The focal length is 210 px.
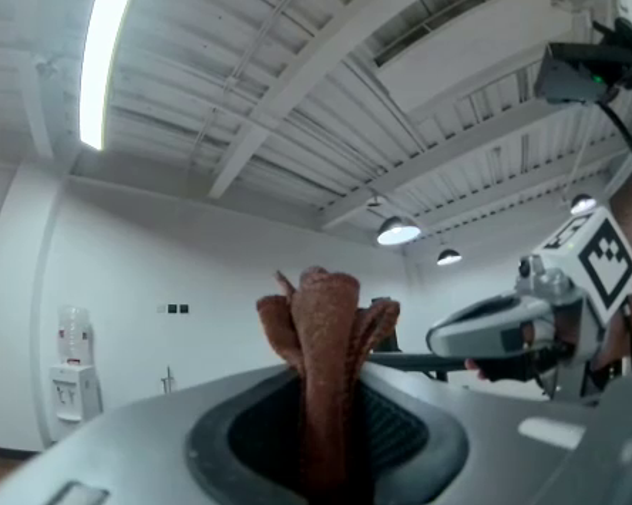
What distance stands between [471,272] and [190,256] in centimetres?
465.5

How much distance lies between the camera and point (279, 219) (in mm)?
2860

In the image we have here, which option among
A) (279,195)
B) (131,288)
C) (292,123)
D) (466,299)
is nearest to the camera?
(131,288)

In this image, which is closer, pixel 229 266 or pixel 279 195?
pixel 229 266

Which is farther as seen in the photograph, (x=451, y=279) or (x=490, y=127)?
(x=451, y=279)

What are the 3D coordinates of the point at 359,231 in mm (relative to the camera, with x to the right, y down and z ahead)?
(800, -398, 3904)

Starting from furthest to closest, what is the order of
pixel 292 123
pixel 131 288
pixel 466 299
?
1. pixel 466 299
2. pixel 292 123
3. pixel 131 288

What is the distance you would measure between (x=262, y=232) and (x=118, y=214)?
160.3 cm

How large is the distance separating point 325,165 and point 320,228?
3.216ft

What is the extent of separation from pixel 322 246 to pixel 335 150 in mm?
1389

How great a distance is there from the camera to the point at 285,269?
8.888ft

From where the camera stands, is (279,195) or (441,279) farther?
(441,279)

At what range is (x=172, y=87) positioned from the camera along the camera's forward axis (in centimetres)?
135.2

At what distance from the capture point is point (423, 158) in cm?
243.8

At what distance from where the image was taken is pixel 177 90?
1.389 meters

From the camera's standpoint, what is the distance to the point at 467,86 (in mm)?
1479

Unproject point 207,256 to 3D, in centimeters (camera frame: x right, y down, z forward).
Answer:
(-115.8, 4.0, 214.4)

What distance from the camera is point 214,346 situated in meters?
1.927

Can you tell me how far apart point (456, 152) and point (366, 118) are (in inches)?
44.94

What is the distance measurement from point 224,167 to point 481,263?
4551 millimetres

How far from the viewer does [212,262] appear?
2.169 m

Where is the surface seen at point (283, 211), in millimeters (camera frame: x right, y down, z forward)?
(-445, -578, 2947)

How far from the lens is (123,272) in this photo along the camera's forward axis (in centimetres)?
158.2
